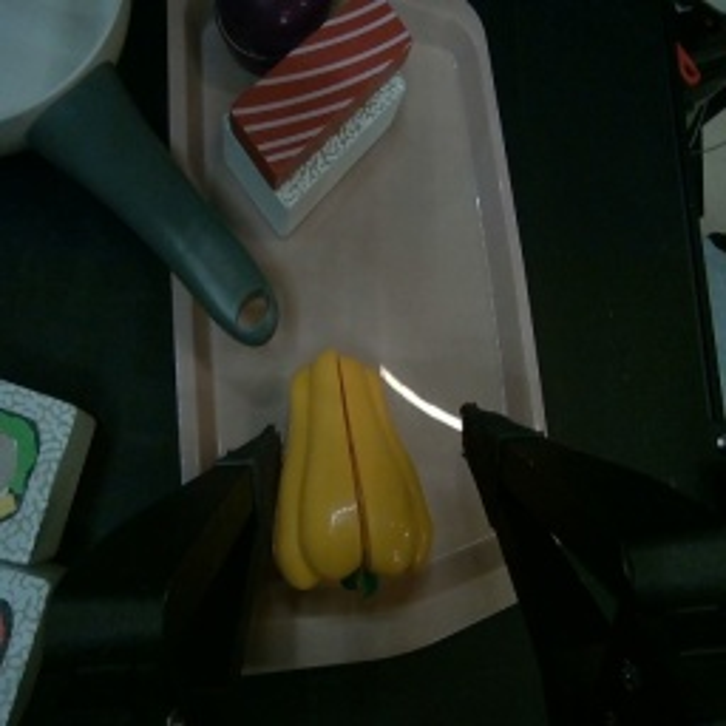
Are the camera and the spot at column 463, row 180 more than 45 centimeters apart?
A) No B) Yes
A) No
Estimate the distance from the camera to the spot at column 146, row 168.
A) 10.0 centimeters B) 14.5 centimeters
B) 14.5 centimeters
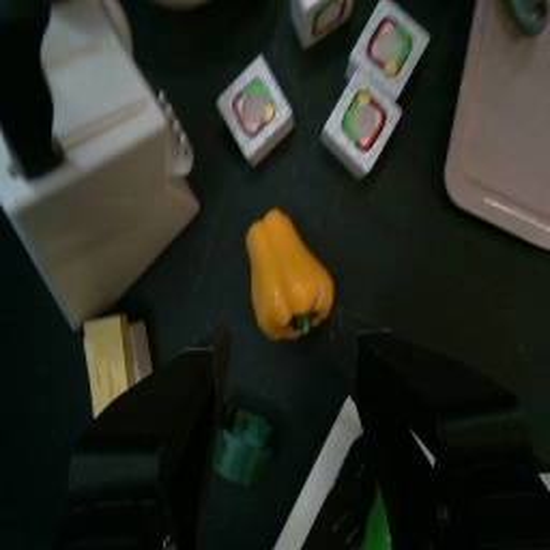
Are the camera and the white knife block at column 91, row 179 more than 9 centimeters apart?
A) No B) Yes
B) Yes
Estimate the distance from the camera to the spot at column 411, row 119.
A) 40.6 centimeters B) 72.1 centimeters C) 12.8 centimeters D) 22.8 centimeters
D) 22.8 centimeters
